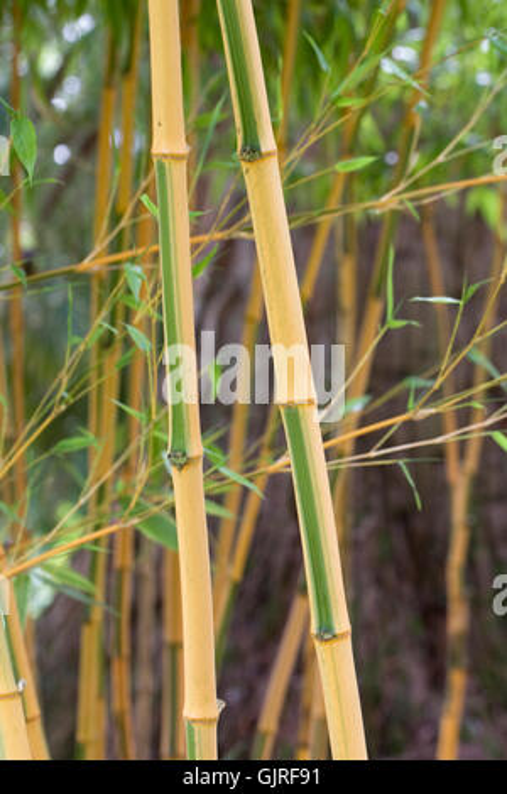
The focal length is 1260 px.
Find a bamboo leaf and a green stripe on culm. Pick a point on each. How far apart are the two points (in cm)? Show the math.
Bamboo leaf: pixel (24, 142), depth ≈ 100.9 cm
Green stripe on culm: pixel (169, 306), depth ≈ 96.1 cm
Gap across the image ≈ 18.1 cm
Depth gap = 100.9 - 96.1 = 4.8 cm
Distance = √(gap across the image² + depth gap²) = √(18.1² + 4.8²) = 18.7 cm
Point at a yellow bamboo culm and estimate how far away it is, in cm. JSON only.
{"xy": [171, 663], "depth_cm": 167.2}
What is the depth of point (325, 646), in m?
0.96
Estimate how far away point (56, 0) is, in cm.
160.1
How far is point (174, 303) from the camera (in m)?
0.96
